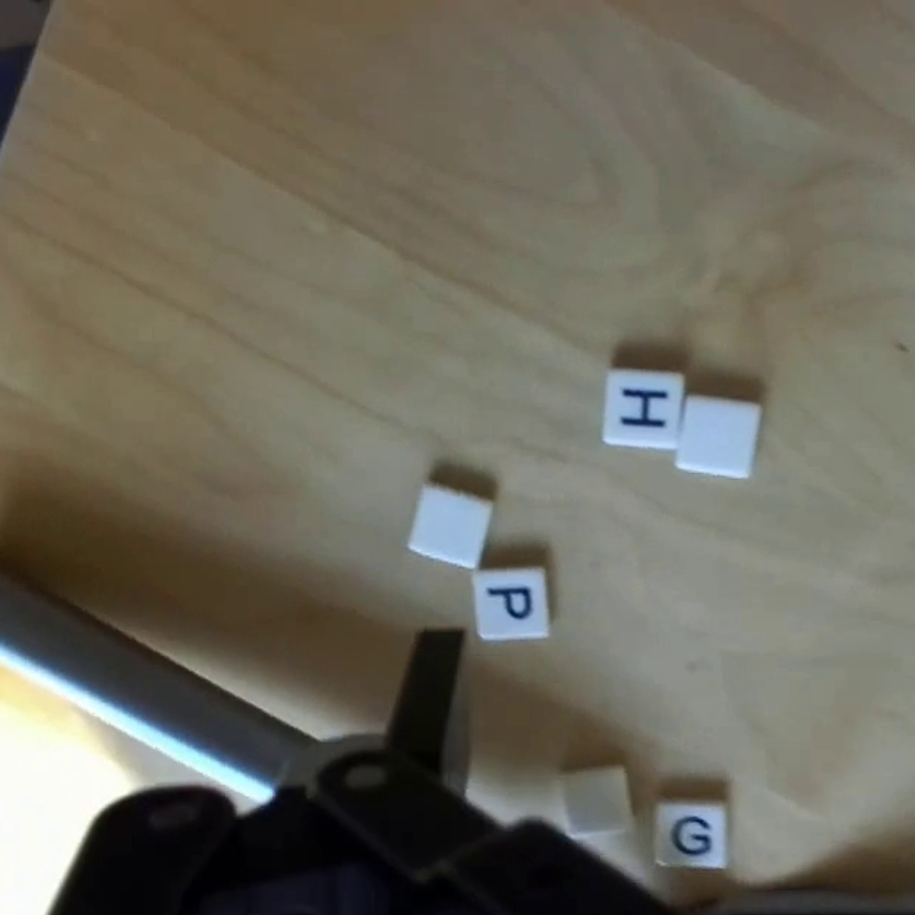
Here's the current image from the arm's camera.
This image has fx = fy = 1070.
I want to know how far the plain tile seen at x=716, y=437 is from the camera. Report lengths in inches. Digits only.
10.5

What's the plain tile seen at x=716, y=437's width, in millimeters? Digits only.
19

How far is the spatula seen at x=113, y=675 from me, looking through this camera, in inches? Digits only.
10.7

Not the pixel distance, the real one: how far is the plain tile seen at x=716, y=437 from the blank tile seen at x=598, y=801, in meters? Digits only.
0.105

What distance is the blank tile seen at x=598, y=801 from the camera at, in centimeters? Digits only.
29.3

